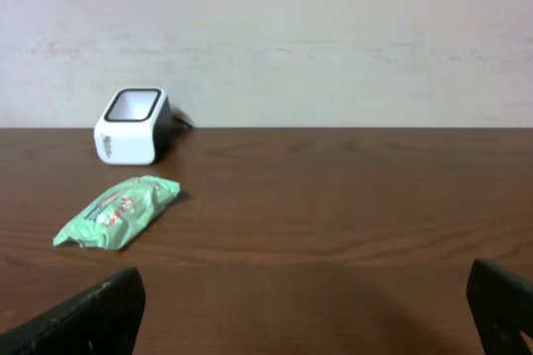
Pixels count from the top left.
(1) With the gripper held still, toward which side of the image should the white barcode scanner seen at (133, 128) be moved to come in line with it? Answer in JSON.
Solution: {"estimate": "right"}
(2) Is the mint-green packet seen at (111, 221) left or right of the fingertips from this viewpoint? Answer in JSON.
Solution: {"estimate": "left"}
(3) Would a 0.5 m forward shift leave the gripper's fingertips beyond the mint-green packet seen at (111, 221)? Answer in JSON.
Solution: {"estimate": true}
